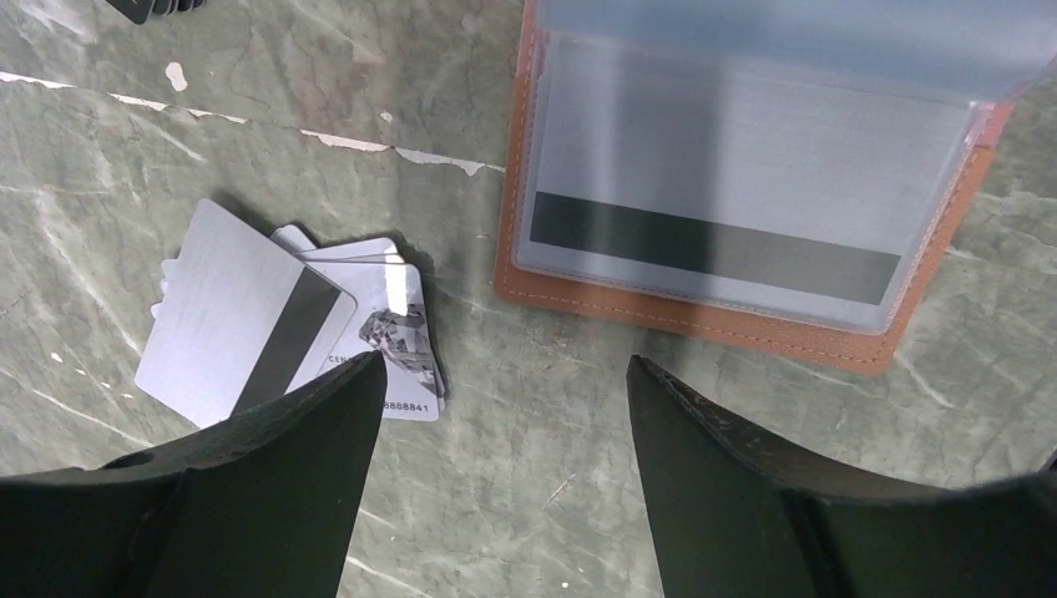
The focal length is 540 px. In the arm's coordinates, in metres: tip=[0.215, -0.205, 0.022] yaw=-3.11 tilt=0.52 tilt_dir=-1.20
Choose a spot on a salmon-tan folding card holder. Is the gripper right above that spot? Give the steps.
Salmon-tan folding card holder: at (736, 199)
Where the gripper would land: (515, 343)
Offset right in the picture ≈ 0.055 m
Offset up in the picture ≈ 0.047 m
Picture right, in the arm's axes = (cos(yaw), sin(yaw)) = (cos(-3.11), sin(-3.11)) = (-1.000, -0.032)
Picture up, in the arm's axes = (-sin(yaw), cos(yaw)) = (0.032, -1.000)
Move = offset right × picture right + offset up × picture up = 0.055 × (-1.000, -0.032) + 0.047 × (0.032, -1.000) = (-0.053, -0.049) m
Goal = tip + move = (0.215, -0.205) + (-0.053, -0.049) = (0.162, -0.254) m
Distance to move = √((-0.053)² + (-0.049)²) = 0.072 m
Lined up (within 0.02 m)? 0.072 ≥ 0.02, so no
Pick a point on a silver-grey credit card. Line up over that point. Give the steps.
Silver-grey credit card: at (254, 317)
Where the gripper would land: (515, 343)
Offset right in the picture ≈ -0.083 m
Offset up in the picture ≈ 0.004 m
Picture right, in the arm's axes = (cos(yaw), sin(yaw)) = (cos(-3.11), sin(-3.11)) = (-1.000, -0.032)
Picture up, in the arm's axes = (-sin(yaw), cos(yaw)) = (0.032, -1.000)
Move = offset right × picture right + offset up × picture up = -0.083 × (-1.000, -0.032) + 0.004 × (0.032, -1.000) = (0.083, -0.001) m
Goal = tip + move = (0.215, -0.205) + (0.083, -0.001) = (0.298, -0.206) m
Distance to move = √(0.083² + (-0.001)²) = 0.083 m
Lined up before the move (within 0.02 m)? 0.083 ≥ 0.02, so no
